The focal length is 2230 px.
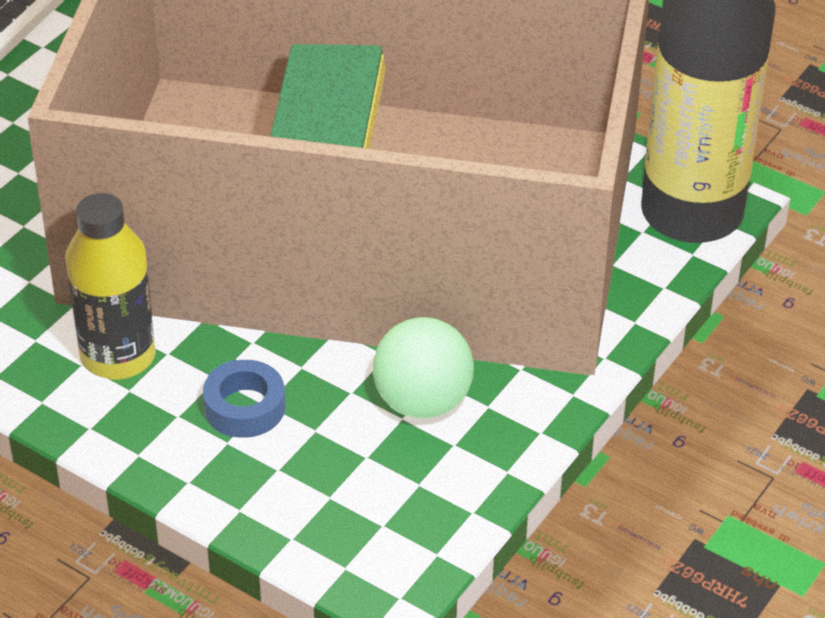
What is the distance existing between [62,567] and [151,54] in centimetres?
77.8

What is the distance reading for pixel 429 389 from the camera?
1.441 meters

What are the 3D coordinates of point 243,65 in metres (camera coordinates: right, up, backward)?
(-0.129, 0.186, -1.704)

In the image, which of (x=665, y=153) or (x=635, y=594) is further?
(x=635, y=594)

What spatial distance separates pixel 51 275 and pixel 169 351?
0.326 feet

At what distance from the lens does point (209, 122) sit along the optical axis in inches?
66.63

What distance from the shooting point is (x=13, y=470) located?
94.08 inches

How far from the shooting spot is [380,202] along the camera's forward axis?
1.436m

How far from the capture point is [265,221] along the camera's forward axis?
146.5 cm

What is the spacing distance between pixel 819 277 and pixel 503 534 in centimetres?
127.7

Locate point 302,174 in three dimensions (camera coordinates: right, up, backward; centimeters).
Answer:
(-7.0, 8.6, -143.0)

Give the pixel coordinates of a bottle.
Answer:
[109,291]

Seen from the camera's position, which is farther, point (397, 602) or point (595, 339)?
point (595, 339)

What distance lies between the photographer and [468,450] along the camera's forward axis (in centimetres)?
146.5

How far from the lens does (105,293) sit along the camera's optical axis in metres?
1.449

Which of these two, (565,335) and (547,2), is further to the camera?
(547,2)

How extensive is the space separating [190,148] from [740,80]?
1.229 feet

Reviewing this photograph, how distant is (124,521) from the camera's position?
1.452m
